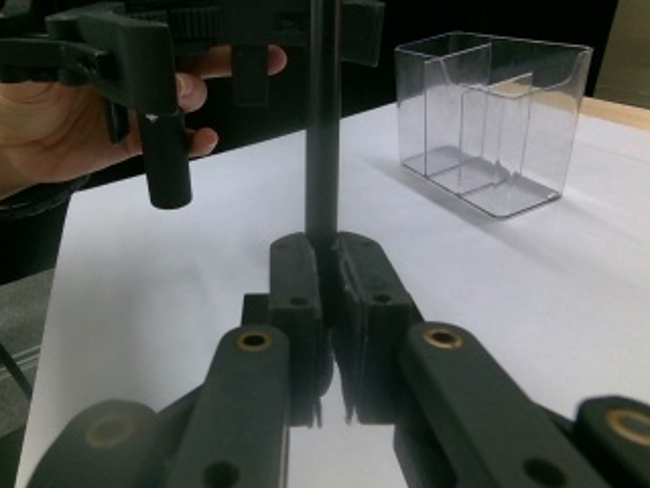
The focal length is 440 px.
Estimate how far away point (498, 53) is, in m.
0.315
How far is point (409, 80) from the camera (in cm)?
33.5
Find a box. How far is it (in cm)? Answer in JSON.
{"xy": [510, 100], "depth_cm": 26.0}
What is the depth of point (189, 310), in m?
0.282
